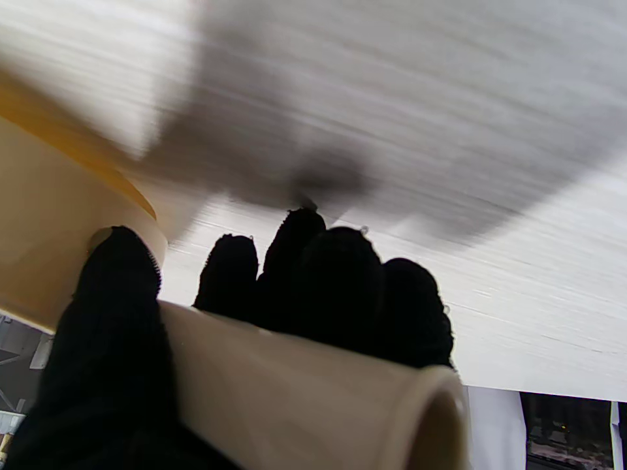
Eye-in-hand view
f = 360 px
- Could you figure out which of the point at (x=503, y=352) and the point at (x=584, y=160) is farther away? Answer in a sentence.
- Between the point at (x=503, y=352) and the point at (x=584, y=160), the greater distance from the camera belongs to the point at (x=503, y=352).
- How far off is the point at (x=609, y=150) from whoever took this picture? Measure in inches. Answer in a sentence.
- The depth of the point at (x=609, y=150) is 3.1 inches.
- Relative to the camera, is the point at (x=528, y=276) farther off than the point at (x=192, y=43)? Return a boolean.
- True
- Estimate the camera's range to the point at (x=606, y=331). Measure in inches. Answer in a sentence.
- The point at (x=606, y=331) lies at roughly 7.6 inches from the camera.
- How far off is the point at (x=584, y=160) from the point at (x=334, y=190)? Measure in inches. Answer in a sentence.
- The point at (x=334, y=190) and the point at (x=584, y=160) sit about 2.4 inches from each other.
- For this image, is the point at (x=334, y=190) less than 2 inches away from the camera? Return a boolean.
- False
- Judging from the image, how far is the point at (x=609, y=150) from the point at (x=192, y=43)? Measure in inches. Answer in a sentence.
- Going straight from the point at (x=609, y=150) to the point at (x=192, y=43) covers 3.4 inches.
